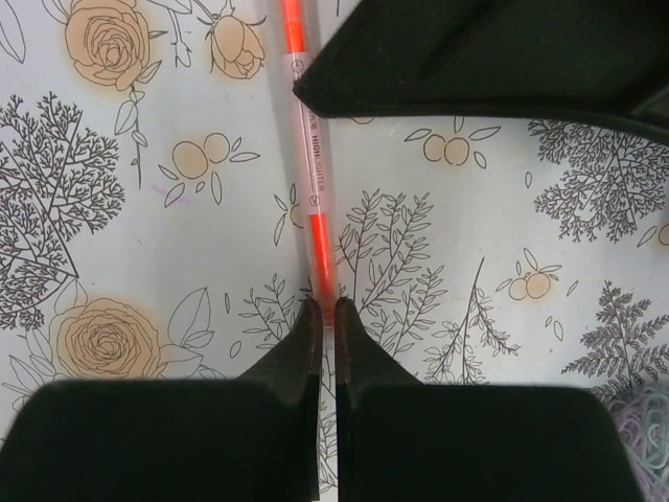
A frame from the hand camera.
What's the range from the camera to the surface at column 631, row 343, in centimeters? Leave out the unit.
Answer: 16.5
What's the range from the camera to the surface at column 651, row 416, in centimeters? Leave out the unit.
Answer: 15.5
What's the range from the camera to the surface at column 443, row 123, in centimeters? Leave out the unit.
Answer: 14.0
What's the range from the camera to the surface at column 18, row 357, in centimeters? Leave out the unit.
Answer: 15.2
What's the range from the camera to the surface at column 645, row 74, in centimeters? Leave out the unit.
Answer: 9.3
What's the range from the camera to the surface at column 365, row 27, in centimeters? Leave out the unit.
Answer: 10.2
